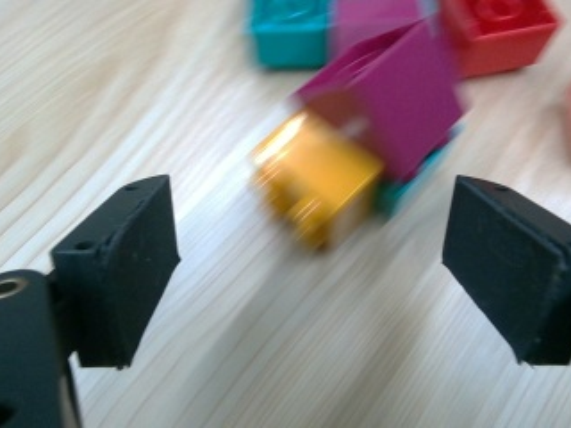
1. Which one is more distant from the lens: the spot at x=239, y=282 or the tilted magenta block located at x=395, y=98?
spot at x=239, y=282
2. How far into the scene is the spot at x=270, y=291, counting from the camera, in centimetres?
12.8
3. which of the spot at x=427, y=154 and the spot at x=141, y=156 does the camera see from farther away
spot at x=141, y=156
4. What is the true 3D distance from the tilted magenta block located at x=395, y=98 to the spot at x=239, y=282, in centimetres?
7.5
